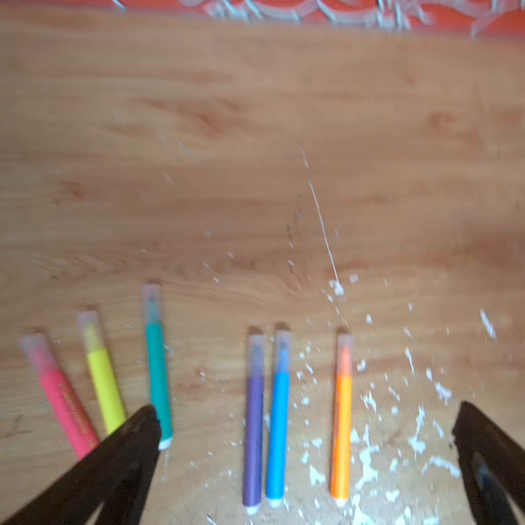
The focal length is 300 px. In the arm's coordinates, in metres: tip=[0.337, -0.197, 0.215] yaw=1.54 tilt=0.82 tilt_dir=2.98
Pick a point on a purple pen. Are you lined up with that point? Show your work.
Purple pen: pixel (253, 442)
Spot straight below the gripper: (270, 384)
Gap right in the picture: about -0.014 m
Gap up in the picture: about -0.042 m
Picture right, in the arm's axes = (cos(yaw), sin(yaw)) = (cos(1.54), sin(1.54)) = (0.031, 1.000)
Picture up, in the arm's axes = (-sin(yaw), cos(yaw)) = (-1.000, 0.031)
Move = gap right * picture right + gap up * picture up = -0.014 * (0.031, 1.000) + (-0.042) * (-1.000, 0.031) = (0.042, -0.015) m
Target = tip + move = (0.337, -0.197) + (0.042, -0.015) = (0.379, -0.212) m
Length of the move = sqrt(0.042^2 + (-0.015)^2) = 0.045 m
Lined up (within 0.02 m)? 0.045 >= 0.02, so no
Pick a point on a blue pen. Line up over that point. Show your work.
Blue pen: pixel (276, 465)
Spot straight below the gripper: (270, 384)
Gap right in the picture: about 0.007 m
Gap up in the picture: about -0.060 m
Picture right, in the arm's axes = (cos(yaw), sin(yaw)) = (cos(1.54), sin(1.54)) = (0.031, 1.000)
Picture up, in the arm's axes = (-sin(yaw), cos(yaw)) = (-1.000, 0.031)
Move = gap right * picture right + gap up * picture up = 0.007 * (0.031, 1.000) + (-0.060) * (-1.000, 0.031) = (0.060, 0.005) m
Target = tip + move = (0.337, -0.197) + (0.060, 0.005) = (0.397, -0.192) m
Length of the move = sqrt(0.060^2 + 0.005^2) = 0.060 m
Lined up before the move (within 0.02 m)? 0.060 >= 0.02, so no
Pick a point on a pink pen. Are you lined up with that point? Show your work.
Pink pen: pixel (63, 400)
Spot straight below the gripper: (270, 384)
Gap right in the picture: about -0.173 m
Gap up in the picture: about -0.008 m
Picture right, in the arm's axes = (cos(yaw), sin(yaw)) = (cos(1.54), sin(1.54)) = (0.031, 1.000)
Picture up, in the arm's axes = (-sin(yaw), cos(yaw)) = (-1.000, 0.031)
Move = gap right * picture right + gap up * picture up = -0.173 * (0.031, 1.000) + (-0.008) * (-1.000, 0.031) = (0.003, -0.173) m
Target = tip + move = (0.337, -0.197) + (0.003, -0.173) = (0.340, -0.370) m
Length of the move = sqrt(0.003^2 + (-0.173)^2) = 0.173 m
Lined up (within 0.02 m)? 0.173 >= 0.02, so no
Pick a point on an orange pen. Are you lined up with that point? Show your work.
Orange pen: pixel (340, 471)
Spot straight below the gripper: (270, 384)
Gap right in the picture: about 0.065 m
Gap up in the picture: about -0.068 m
Picture right, in the arm's axes = (cos(yaw), sin(yaw)) = (cos(1.54), sin(1.54)) = (0.031, 1.000)
Picture up, in the arm's axes = (-sin(yaw), cos(yaw)) = (-1.000, 0.031)
Move = gap right * picture right + gap up * picture up = 0.065 * (0.031, 1.000) + (-0.068) * (-1.000, 0.031) = (0.070, 0.063) m
Target = tip + move = (0.337, -0.197) + (0.070, 0.063) = (0.407, -0.134) m
Length of the move = sqrt(0.070^2 + 0.063^2) = 0.094 m
Lined up (within 0.02 m)? 0.094 >= 0.02, so no
